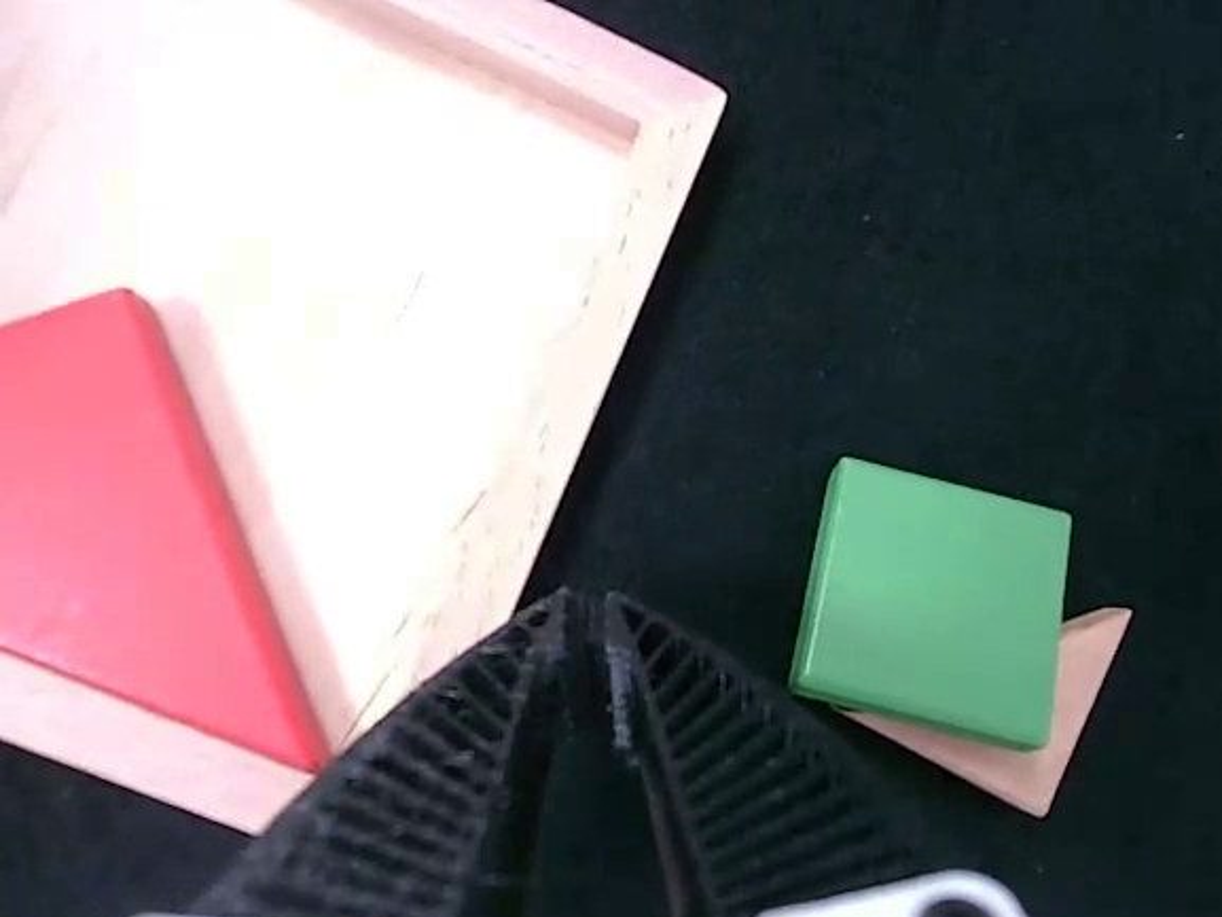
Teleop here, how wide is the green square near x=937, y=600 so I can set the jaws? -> Something like 3.6 cm.
